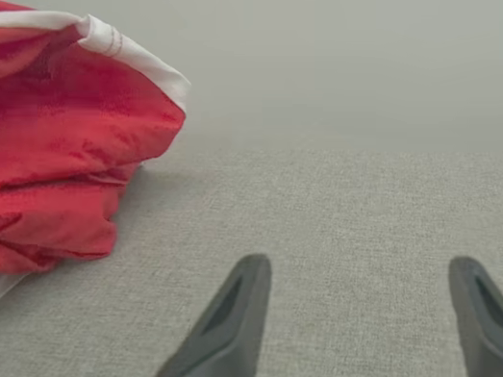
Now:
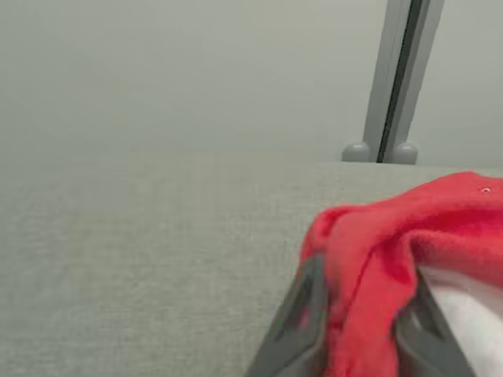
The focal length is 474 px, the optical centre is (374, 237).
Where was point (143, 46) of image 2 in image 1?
[375, 66]
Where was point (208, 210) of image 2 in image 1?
[458, 172]
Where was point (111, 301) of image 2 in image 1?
[407, 218]
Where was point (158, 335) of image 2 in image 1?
[444, 240]
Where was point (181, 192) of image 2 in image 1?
[435, 160]
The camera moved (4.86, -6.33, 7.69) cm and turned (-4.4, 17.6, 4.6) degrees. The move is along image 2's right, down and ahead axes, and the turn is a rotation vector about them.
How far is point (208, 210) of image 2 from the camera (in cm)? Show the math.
Same point in image 1: (458, 172)
Lens distortion: small
Corrected for the turn = (458, 172) rotated by (4.4, -17.6, -4.6) degrees = (304, 134)
Disparity in x = 304 − 208 = 96 px
Pixels from centre = 304 − 374 = -70 px
Depth = (focal length × move right − pixels from centre × move ahead) / disparity = (474 × 4.86 − (-70) × 7.69) / 96 = (2303.64 − (-538.3)) / 96 = 2841.94 / 96 = 29.6 cm
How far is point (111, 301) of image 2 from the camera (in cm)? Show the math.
Same point in image 1: (407, 218)
Lens distortion: small
Corrected for the turn = (407, 218) rotated by (4.4, -17.6, -4.6) degrees = (256, 183)
Disparity in x = 256 − 111 = 145 px
Pixels from centre = 256 − 374 = -118 px
Depth = (focal length × move right − pixels from centre × move ahead) / disparity = (474 × 4.86 − (-118) × 7.69) / 145 = (2303.64 − (-907.42)) / 145 = 3211.06 / 145 = 22.1 cm
